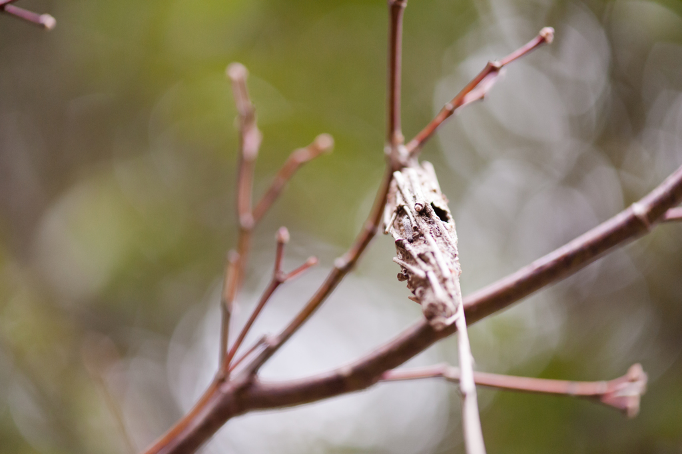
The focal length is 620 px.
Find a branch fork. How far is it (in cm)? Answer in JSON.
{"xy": [592, 391], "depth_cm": 13.9}
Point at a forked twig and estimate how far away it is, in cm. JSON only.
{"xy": [246, 197], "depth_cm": 15.8}
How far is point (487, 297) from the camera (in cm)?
12.5
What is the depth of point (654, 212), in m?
0.120
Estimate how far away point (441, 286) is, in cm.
8.5
